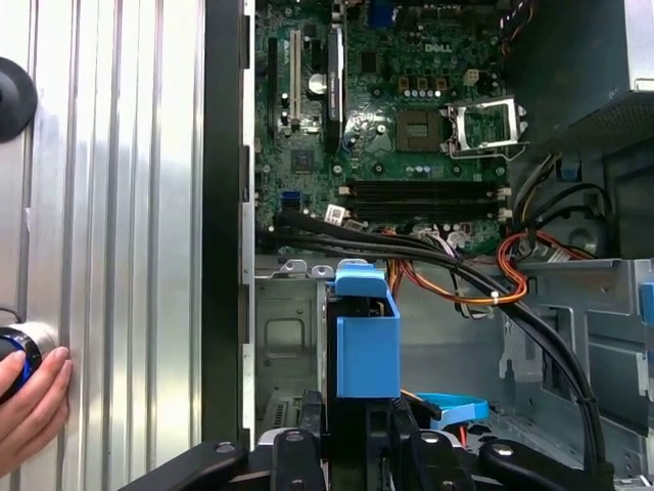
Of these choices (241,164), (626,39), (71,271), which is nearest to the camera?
(241,164)

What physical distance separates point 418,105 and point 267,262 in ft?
0.679

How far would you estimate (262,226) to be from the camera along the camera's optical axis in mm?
362

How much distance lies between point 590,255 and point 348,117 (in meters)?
0.266

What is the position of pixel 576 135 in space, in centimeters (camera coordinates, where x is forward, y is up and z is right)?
(32.7, 9.4, 20.4)

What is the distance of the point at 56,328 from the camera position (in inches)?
14.56

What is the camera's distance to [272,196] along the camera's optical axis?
37.0cm

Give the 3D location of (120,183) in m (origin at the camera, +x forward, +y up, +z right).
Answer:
(0.383, 0.063, -0.198)

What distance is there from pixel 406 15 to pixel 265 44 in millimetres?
137

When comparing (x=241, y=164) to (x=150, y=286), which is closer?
(x=241, y=164)

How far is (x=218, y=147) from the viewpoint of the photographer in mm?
215

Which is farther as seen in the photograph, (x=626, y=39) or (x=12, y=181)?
(x=12, y=181)

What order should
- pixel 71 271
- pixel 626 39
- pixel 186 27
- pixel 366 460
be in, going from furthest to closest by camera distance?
pixel 186 27, pixel 71 271, pixel 626 39, pixel 366 460

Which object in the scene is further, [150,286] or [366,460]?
[150,286]

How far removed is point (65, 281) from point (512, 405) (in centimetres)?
43.5

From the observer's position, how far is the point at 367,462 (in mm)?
124

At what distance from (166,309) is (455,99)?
0.340m

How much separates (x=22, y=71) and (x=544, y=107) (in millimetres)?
479

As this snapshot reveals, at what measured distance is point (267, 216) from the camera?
1.206 ft

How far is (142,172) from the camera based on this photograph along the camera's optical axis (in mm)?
385

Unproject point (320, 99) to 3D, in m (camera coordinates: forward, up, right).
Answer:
(0.378, 0.141, -0.006)

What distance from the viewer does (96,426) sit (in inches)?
14.44

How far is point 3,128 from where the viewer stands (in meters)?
0.375
